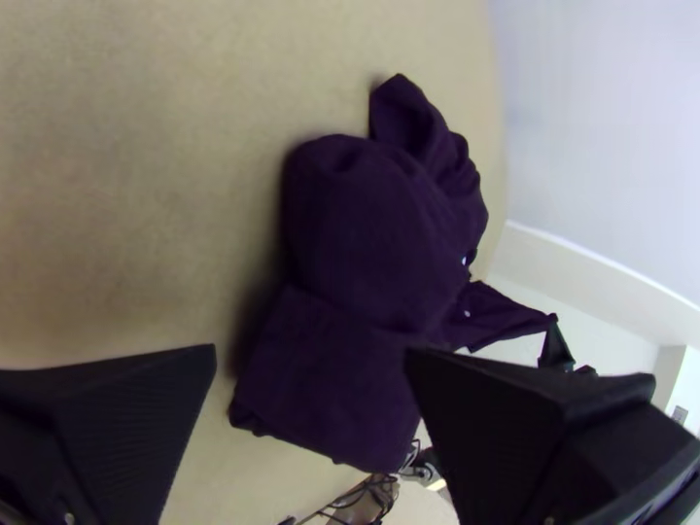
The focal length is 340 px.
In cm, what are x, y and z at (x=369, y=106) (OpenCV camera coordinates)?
(1.4, -9.7, 19.3)

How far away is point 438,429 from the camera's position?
0.09 metres

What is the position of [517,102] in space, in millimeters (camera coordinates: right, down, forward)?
(361, -331, 584)

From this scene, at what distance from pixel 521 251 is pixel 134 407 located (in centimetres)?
158.1

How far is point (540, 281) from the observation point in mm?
1659

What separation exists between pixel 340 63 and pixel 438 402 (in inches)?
6.53

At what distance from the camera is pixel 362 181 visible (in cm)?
14.4

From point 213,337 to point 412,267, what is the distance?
10.3cm

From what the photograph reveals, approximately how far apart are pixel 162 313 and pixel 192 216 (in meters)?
0.04

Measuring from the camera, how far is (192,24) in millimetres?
88

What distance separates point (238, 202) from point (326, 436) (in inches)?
4.83

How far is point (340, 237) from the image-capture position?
15.0 cm

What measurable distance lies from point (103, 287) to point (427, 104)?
0.20 meters

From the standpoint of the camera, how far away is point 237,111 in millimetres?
121

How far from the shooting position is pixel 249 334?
0.17m

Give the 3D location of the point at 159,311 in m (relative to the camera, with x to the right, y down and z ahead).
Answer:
(-0.077, 0.020, 0.120)

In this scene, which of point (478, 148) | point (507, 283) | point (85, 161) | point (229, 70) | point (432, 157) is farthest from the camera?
point (507, 283)

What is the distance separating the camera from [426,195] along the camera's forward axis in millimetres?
172

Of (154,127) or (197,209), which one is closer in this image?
(154,127)

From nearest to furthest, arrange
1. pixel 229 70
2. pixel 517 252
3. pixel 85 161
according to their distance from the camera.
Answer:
pixel 85 161
pixel 229 70
pixel 517 252

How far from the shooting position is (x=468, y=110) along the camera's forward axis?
0.36 meters

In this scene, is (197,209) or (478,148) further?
(478,148)

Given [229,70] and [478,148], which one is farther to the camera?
[478,148]
